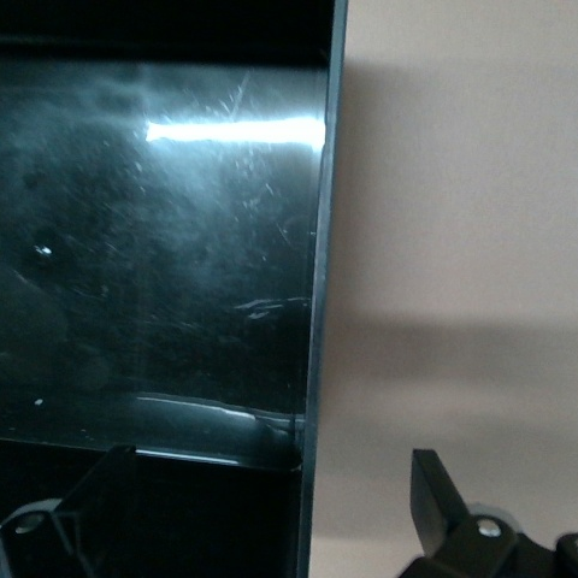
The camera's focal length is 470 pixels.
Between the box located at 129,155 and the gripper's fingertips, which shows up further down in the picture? the gripper's fingertips
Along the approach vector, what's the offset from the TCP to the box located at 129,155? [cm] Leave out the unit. 9.9
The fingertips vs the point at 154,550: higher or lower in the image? higher
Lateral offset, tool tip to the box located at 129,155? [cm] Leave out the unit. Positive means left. 8.5
